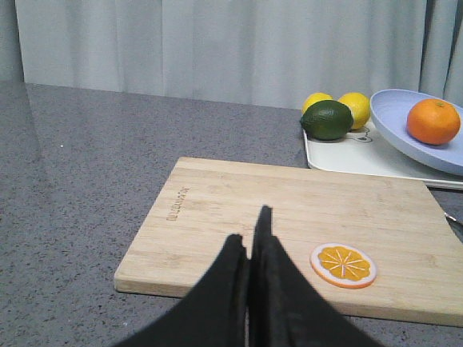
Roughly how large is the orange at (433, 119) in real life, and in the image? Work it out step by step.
Physical size: about 7.2 cm
Endpoints: (433, 98), (433, 144)
Apparent size = 144 - 98 = 46 px
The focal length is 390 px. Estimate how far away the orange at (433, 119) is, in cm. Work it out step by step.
Distance from the camera = focal length * physical size / apparent size = 390 * 7.2 / 46 = 61.0 cm
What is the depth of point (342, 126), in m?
0.65
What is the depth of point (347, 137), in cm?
70.3
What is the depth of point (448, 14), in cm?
73.8
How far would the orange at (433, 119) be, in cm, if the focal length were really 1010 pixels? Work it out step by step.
Distance from the camera = focal length * physical size / apparent size = 1010 * 7.2 / 46 = 158.1 cm
